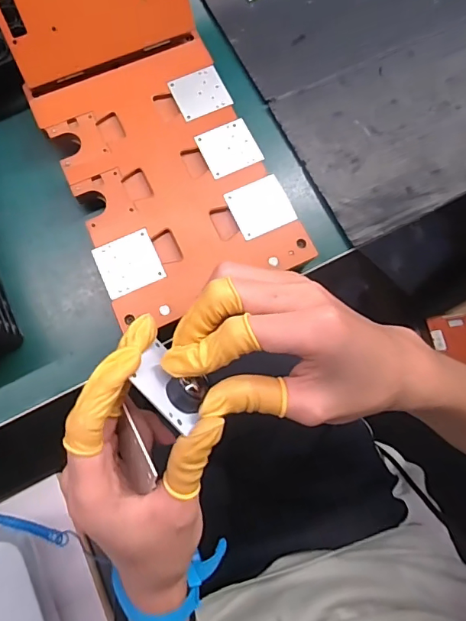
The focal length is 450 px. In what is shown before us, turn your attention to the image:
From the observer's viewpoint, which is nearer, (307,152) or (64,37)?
(64,37)

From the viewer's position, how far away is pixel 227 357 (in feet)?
0.761

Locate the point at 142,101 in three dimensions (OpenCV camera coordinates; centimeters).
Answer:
(-8.2, -18.8, 37.0)

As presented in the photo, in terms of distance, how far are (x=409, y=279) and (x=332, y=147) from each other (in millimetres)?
983

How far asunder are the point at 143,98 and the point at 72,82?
0.066 m

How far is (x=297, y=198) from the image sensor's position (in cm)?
41.9

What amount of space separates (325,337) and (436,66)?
36.8 centimetres

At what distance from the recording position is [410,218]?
1.397 feet

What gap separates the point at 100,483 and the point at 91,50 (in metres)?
0.336

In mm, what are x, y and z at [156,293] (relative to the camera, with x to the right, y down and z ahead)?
(-63, -15, 352)

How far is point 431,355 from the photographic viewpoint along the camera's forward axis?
306mm

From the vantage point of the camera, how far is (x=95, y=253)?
34.7 cm

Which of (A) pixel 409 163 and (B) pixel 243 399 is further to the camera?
(A) pixel 409 163

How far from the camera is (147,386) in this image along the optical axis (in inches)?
9.56

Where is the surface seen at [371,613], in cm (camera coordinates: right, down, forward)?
(11.6, 26.1, 46.0)

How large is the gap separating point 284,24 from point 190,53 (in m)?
0.116

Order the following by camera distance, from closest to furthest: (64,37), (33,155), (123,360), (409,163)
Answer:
(123,360) → (64,37) → (33,155) → (409,163)

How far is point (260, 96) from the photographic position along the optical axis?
16.37 inches

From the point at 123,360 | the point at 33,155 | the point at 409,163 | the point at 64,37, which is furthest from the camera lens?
the point at 409,163

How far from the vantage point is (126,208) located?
35.6cm

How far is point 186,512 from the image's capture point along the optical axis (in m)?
0.257

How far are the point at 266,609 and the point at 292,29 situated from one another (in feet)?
1.841

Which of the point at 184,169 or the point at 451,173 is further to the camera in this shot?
the point at 451,173
